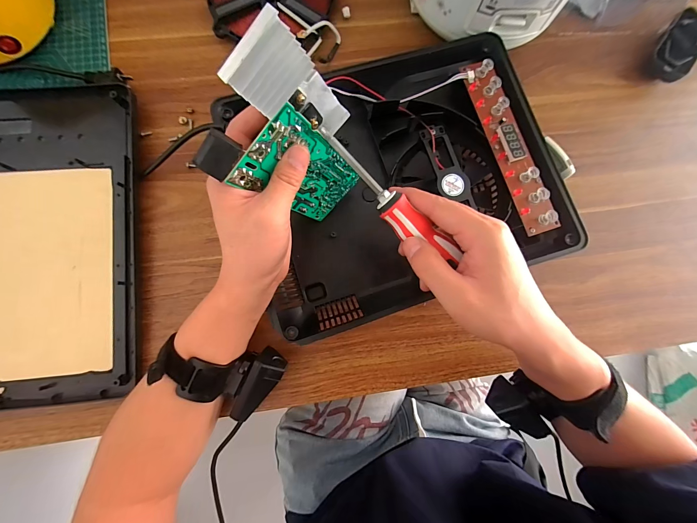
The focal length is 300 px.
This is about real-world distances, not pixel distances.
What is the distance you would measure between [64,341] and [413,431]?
0.440 m

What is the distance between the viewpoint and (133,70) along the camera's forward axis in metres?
0.381

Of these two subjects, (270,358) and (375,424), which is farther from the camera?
(375,424)

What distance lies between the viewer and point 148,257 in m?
0.345

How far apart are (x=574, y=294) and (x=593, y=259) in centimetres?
5.2

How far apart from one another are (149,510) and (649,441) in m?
0.443

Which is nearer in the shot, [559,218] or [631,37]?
[559,218]

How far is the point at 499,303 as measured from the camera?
20.4 centimetres

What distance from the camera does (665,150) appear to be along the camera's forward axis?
16.34 inches

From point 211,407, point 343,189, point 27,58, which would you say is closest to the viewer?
point 211,407

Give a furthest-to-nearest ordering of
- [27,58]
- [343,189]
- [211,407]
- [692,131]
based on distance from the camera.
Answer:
[692,131] → [27,58] → [343,189] → [211,407]

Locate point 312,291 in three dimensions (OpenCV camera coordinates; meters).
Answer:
(-0.042, 0.034, 0.345)

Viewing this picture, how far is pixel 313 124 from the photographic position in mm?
230

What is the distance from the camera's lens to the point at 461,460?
0.351m

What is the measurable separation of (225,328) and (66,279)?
22.3 centimetres

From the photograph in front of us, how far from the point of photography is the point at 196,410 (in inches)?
10.36

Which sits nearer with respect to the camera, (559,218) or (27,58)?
(559,218)

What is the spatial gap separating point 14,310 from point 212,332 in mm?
259

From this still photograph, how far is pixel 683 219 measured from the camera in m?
0.394

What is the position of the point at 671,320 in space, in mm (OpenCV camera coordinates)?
(410, 75, 380)

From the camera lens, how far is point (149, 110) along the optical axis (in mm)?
364

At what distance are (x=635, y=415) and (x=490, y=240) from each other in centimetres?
22.8

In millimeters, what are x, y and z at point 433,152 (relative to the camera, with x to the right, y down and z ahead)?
(96, -122, 337)
